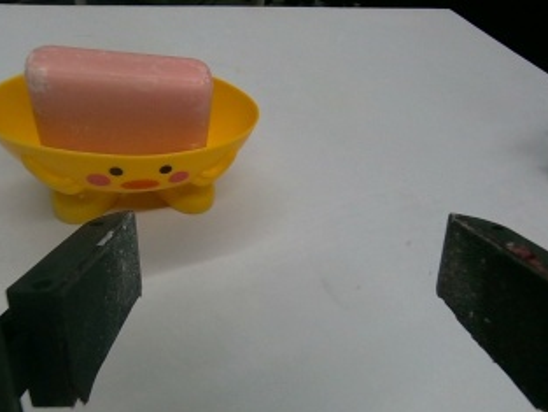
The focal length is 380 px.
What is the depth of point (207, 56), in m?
0.34
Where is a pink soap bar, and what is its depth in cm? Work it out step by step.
Pixel: (121, 102)
Opposite edges: (30, 95), (209, 111)
Size in the image = √((209 − 30)² + (111 − 95)²) = 180 px
Real size ≈ 7.4 cm
Depth = focal length × real size ÷ size in the image = 380 × 7.4 ÷ 180 = 15.6 cm
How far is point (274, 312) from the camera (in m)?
0.19
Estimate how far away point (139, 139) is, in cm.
17.4
